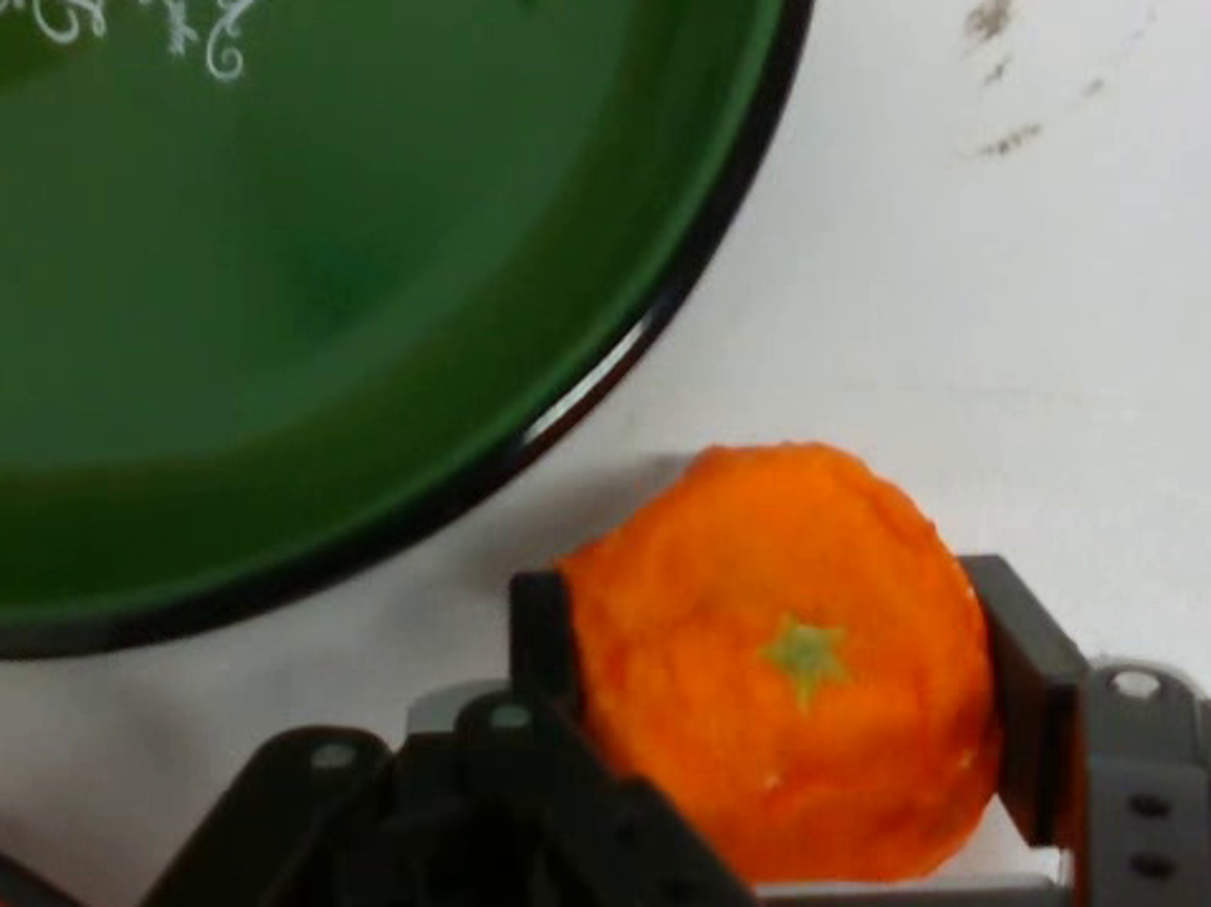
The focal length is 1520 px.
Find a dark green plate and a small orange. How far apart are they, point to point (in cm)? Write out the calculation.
Dark green plate: pixel (185, 221), depth ≈ 20.8 cm
Small orange: pixel (779, 625), depth ≈ 16.9 cm
Offset across the image ≈ 9.0 cm
Depth offset = 20.8 - 16.9 = 3.9 cm
Straight-line distance = √(offset across the image² + depth offset²) = √(9.0² + 3.9²) = 9.8 cm
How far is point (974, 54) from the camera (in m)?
0.215
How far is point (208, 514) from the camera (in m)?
0.195
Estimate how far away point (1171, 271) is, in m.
0.210
